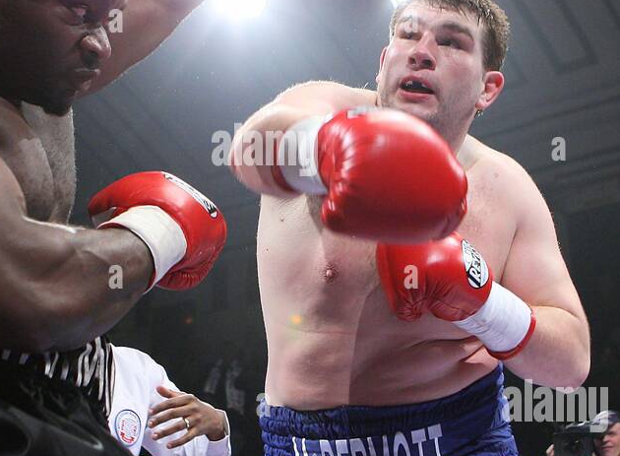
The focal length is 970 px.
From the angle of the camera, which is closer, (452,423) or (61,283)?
(61,283)

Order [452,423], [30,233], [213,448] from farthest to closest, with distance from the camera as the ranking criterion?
[213,448]
[452,423]
[30,233]

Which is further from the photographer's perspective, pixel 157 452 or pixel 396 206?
pixel 157 452

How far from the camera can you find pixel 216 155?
2836 mm

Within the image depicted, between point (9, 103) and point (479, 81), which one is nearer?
point (9, 103)

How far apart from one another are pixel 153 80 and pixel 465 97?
7.04 meters

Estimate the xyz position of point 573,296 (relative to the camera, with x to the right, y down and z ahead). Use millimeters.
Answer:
(509, 133, 1908)

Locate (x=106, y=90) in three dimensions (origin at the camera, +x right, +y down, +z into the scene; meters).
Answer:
(-1.77, -1.20, 8.33)

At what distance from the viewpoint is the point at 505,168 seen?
1.98 meters

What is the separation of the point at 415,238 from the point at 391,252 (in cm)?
27

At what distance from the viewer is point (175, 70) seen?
8.64 meters

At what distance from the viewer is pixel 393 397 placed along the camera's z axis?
5.68ft

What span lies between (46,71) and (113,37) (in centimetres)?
36

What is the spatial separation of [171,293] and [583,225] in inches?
157

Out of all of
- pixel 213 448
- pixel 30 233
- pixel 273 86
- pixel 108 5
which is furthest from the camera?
pixel 273 86

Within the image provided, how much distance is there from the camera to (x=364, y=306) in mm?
1742

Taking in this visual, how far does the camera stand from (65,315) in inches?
35.8

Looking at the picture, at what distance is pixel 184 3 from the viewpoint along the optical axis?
1.53m

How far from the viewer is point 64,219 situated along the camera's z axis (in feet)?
3.79

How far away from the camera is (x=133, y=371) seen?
2.64 meters

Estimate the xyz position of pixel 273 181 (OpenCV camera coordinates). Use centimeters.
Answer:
(-6, -7, 146)

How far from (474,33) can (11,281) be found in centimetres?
127

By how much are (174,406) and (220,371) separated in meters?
5.98
